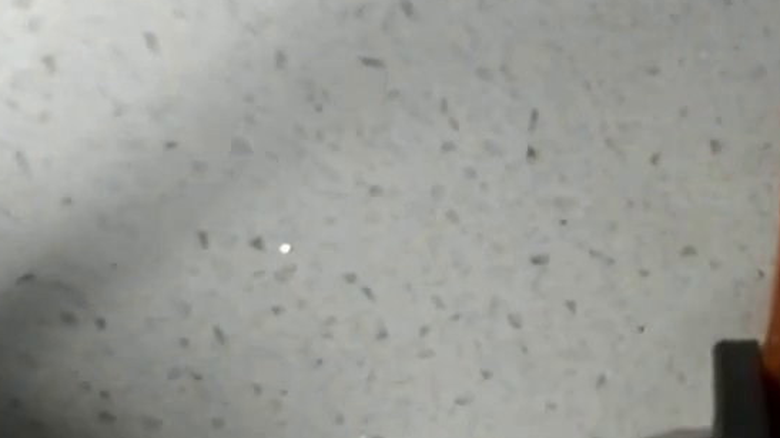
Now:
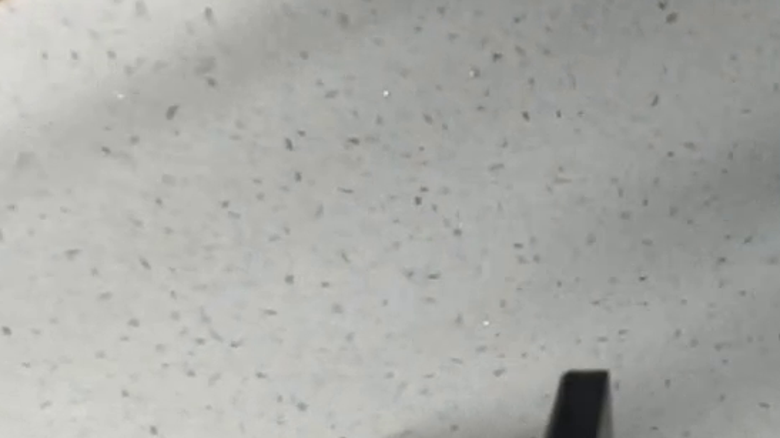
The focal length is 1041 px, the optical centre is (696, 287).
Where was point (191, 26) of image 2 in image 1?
out of view
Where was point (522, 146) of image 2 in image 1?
out of view
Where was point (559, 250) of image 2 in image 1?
out of view
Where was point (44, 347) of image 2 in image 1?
out of view
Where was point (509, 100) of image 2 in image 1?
out of view
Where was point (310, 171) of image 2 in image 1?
out of view
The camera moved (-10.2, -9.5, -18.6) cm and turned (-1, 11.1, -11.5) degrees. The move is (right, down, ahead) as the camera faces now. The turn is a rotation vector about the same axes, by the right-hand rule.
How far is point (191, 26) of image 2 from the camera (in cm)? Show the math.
In image 1: out of view, so can't triangulate
Depth by eye ≈ 26.3 cm
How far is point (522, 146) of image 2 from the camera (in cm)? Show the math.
In image 1: out of view, so can't triangulate
Depth by eye ≈ 29.5 cm
